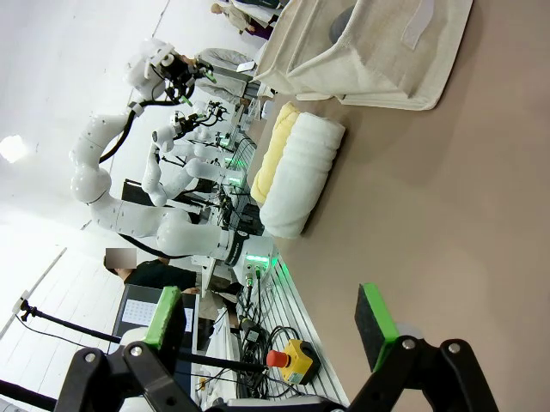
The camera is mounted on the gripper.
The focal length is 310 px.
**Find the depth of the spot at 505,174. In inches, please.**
approx. 8.0 inches

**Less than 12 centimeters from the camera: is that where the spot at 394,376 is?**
yes

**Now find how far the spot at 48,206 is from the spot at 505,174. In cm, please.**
approx. 560.7 centimeters

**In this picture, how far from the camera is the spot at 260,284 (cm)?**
approx. 107.5 centimeters

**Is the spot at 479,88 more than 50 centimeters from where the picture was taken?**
no

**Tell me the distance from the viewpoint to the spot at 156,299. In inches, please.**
approx. 51.5 inches

